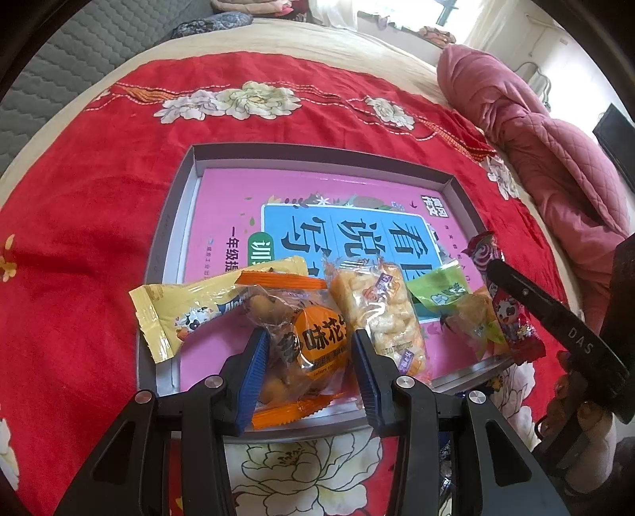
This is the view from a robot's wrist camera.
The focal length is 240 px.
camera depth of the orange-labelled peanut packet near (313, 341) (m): 0.112
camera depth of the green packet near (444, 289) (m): 0.191
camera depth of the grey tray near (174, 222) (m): 0.163
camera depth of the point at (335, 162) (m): 0.231
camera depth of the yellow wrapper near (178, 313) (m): 0.105
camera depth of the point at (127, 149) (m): 0.193
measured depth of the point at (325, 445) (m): 0.123
